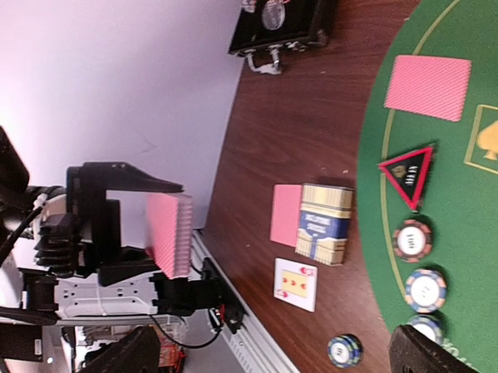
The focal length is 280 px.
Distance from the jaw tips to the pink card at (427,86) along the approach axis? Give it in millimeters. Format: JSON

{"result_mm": 198}

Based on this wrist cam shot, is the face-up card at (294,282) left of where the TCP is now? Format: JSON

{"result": false}

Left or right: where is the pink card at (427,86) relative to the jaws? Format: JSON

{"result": "right"}

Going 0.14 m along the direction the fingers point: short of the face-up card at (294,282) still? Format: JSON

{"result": true}

